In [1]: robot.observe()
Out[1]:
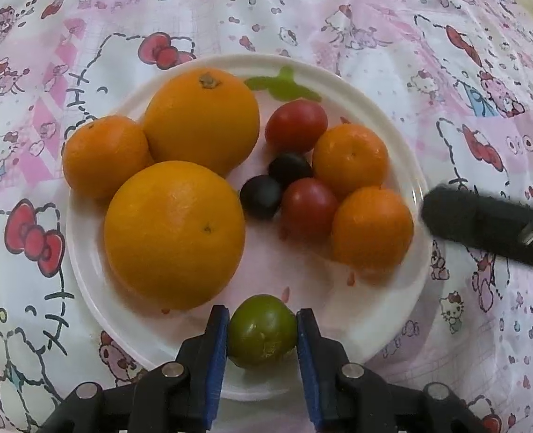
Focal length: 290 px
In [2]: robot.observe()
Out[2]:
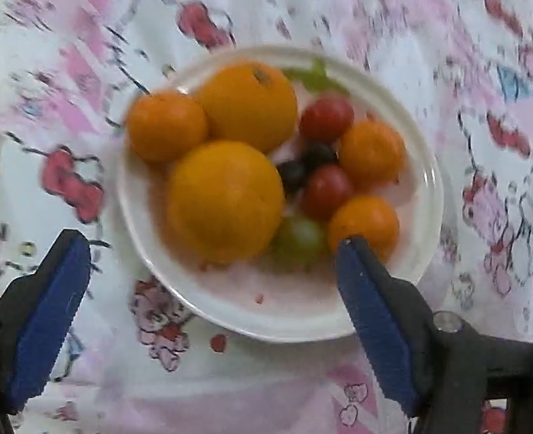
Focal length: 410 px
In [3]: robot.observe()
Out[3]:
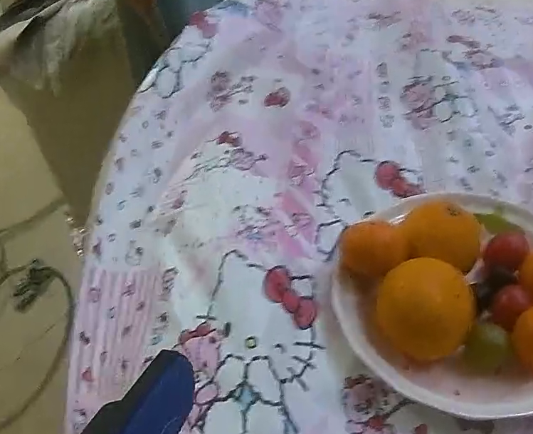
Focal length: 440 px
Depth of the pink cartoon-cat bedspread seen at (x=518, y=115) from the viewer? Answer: Close to 17.4 inches.
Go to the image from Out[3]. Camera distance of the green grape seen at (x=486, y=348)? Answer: Close to 9.4 inches.
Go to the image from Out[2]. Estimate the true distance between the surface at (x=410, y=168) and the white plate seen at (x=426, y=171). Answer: It's about 0.5 inches.
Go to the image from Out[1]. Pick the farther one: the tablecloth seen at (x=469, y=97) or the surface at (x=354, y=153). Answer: Looks like the tablecloth seen at (x=469, y=97).
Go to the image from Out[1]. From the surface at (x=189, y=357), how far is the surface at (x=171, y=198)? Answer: approx 2.3 inches
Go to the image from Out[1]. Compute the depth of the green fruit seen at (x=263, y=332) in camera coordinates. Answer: The camera is 4.1 inches from the green fruit seen at (x=263, y=332).
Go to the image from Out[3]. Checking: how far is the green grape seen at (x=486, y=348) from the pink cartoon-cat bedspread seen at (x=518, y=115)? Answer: 12.9 inches or so.
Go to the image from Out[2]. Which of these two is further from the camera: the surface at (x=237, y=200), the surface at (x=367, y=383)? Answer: The surface at (x=367, y=383), I'd say.
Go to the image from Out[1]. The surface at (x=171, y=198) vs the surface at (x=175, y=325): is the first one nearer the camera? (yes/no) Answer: yes
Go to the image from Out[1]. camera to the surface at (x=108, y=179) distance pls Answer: I'd say 4.6 inches.
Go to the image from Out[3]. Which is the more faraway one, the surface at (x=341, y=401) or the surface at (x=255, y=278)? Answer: The surface at (x=255, y=278) is the farther one.
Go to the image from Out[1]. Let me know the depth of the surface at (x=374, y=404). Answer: About 2.3 inches.
